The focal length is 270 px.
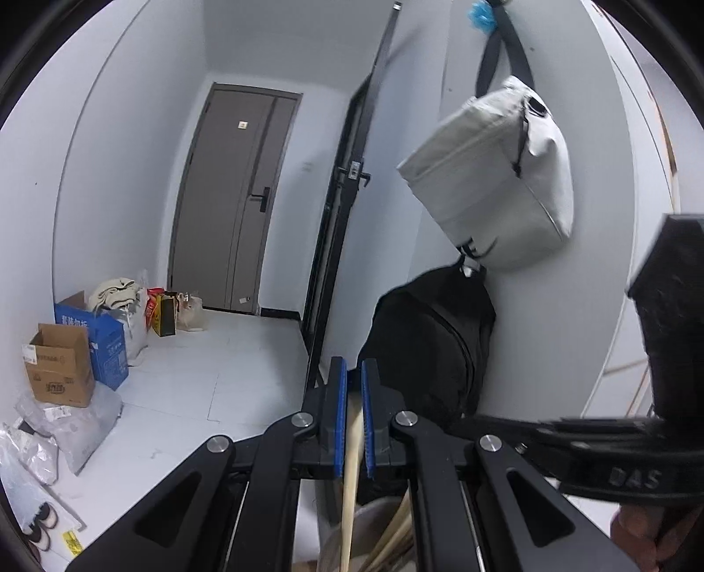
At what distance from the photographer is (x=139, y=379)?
0.950m

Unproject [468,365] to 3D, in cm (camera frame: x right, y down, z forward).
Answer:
(15.2, 8.5, 32.3)

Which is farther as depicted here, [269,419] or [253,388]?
[253,388]

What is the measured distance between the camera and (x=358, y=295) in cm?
103.8

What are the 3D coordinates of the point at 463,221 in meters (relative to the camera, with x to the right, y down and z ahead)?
(0.133, -0.093, 0.291)

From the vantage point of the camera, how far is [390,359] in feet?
1.361

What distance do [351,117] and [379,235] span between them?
1.521 m

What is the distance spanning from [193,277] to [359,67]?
8.221 ft

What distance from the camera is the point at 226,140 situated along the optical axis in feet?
6.006

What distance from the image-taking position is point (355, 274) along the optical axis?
110.3cm

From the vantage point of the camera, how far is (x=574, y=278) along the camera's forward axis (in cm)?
26.4

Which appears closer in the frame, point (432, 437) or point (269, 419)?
point (432, 437)

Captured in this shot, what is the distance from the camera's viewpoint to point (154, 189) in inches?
57.25

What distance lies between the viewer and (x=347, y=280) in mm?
1191

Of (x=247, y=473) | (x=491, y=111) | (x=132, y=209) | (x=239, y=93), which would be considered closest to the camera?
(x=247, y=473)

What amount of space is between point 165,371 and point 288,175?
1757 millimetres

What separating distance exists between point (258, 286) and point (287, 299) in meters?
0.284
